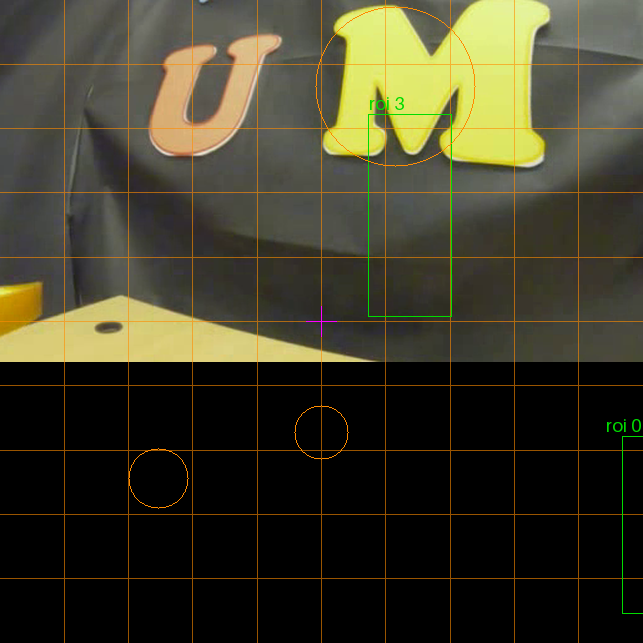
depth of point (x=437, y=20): 60.3 centimeters
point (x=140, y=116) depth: 89.3 centimeters
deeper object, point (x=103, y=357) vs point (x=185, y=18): point (x=185, y=18)
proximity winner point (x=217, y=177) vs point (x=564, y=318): point (x=564, y=318)
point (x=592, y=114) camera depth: 45.5 centimeters
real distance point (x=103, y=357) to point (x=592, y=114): 85.0 centimeters
